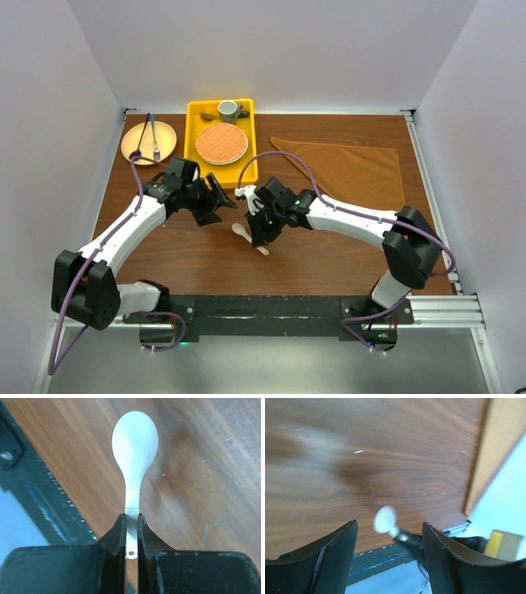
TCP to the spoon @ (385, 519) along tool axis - 2.8 centimeters
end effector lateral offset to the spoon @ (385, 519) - left by 0.7 centimeters
